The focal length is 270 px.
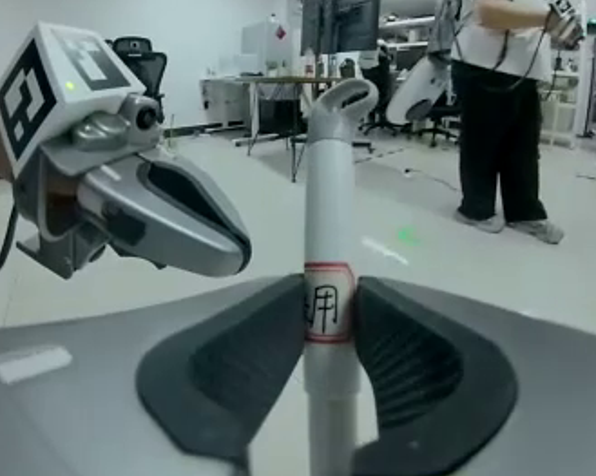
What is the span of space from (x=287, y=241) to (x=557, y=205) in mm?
1648

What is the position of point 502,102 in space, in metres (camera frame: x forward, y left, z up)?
(0.809, -0.823, 0.491)

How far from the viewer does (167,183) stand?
18.8 centimetres

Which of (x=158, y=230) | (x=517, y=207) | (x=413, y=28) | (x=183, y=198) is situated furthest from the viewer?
(x=413, y=28)

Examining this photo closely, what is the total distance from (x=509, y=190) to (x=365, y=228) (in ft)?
2.417

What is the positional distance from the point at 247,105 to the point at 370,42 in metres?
2.102

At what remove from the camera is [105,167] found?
149mm

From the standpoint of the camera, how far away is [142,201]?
0.502 feet

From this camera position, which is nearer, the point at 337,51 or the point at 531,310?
the point at 531,310

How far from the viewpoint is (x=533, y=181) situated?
3.269ft

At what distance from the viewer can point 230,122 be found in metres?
3.481

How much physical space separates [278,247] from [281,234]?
0.105 metres

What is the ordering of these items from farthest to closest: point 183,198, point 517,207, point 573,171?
point 573,171 → point 517,207 → point 183,198

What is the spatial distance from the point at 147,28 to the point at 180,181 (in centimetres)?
356.8

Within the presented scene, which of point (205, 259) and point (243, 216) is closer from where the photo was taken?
point (205, 259)

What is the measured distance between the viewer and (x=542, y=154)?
2.168 meters

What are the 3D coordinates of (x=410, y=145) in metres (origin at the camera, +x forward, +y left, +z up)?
(2.644, -1.209, 0.946)

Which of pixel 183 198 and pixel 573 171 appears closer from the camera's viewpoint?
pixel 183 198

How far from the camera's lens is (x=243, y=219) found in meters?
1.441

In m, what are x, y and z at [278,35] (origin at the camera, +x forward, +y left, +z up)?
(2.736, 0.319, 2.450)

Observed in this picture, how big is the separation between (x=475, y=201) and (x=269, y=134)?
240.7cm

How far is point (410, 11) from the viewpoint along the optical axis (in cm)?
328.1

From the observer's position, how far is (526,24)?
1.711 ft
